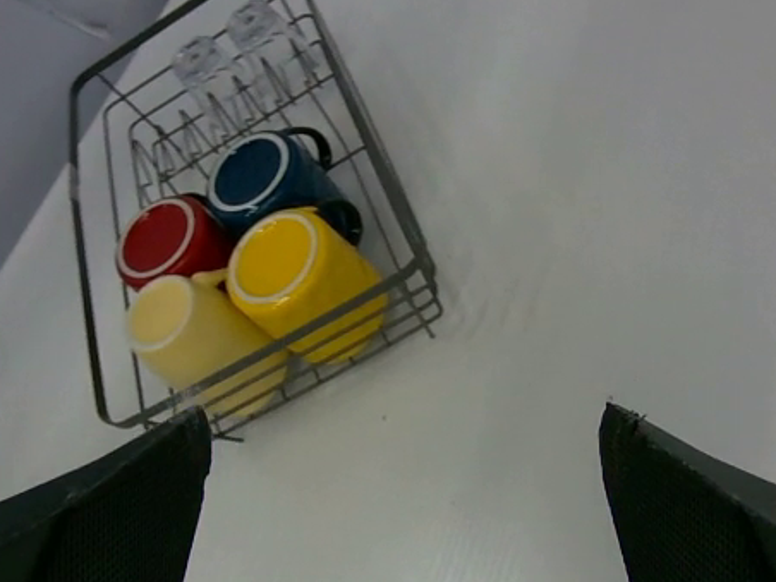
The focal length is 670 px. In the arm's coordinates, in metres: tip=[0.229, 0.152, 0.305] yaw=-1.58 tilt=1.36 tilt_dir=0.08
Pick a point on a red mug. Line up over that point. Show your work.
Red mug: at (175, 237)
Going straight down, the gripper lands at: (596, 579)
Offset right in the picture ≈ -0.256 m
Offset up in the picture ≈ 0.240 m
Picture right, in the arm's axes = (cos(yaw), sin(yaw)) = (cos(-1.58), sin(-1.58)) = (-0.009, -1.000)
Picture up, in the arm's axes = (-sin(yaw), cos(yaw)) = (1.000, -0.009)
Move = offset right × picture right + offset up × picture up = -0.256 × (-0.009, -1.000) + 0.240 × (1.000, -0.009) = (0.242, 0.254) m
Target = tip + move = (0.229, 0.152) + (0.242, 0.254) = (0.471, 0.406) m
Length of the move = √(0.242² + 0.254²) = 0.351 m
Lined up before moving (within 0.02 m)? 0.351 ≥ 0.02, so no
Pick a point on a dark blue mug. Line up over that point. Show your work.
Dark blue mug: at (266, 174)
Going straight down, the gripper lands at: (596, 579)
Offset right in the picture ≈ -0.182 m
Offset up in the picture ≈ 0.276 m
Picture right, in the arm's axes = (cos(yaw), sin(yaw)) = (cos(-1.58), sin(-1.58)) = (-0.009, -1.000)
Picture up, in the arm's axes = (-sin(yaw), cos(yaw)) = (1.000, -0.009)
Move = offset right × picture right + offset up × picture up = -0.182 × (-0.009, -1.000) + 0.276 × (1.000, -0.009) = (0.278, 0.180) m
Target = tip + move = (0.229, 0.152) + (0.278, 0.180) = (0.507, 0.332) m
Length of the move = √(0.278² + 0.180²) = 0.331 m
Lined up before moving (within 0.02 m)? 0.331 ≥ 0.02, so no
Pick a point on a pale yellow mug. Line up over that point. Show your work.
Pale yellow mug: at (186, 332)
Going straight down, the gripper lands at: (596, 579)
Offset right in the picture ≈ -0.221 m
Offset up in the picture ≈ 0.149 m
Picture right, in the arm's axes = (cos(yaw), sin(yaw)) = (cos(-1.58), sin(-1.58)) = (-0.009, -1.000)
Picture up, in the arm's axes = (-sin(yaw), cos(yaw)) = (1.000, -0.009)
Move = offset right × picture right + offset up × picture up = -0.221 × (-0.009, -1.000) + 0.149 × (1.000, -0.009) = (0.151, 0.220) m
Target = tip + move = (0.229, 0.152) + (0.151, 0.220) = (0.380, 0.372) m
Length of the move = √(0.151² + 0.220²) = 0.267 m
Lined up before moving (within 0.02 m)? 0.267 ≥ 0.02, so no
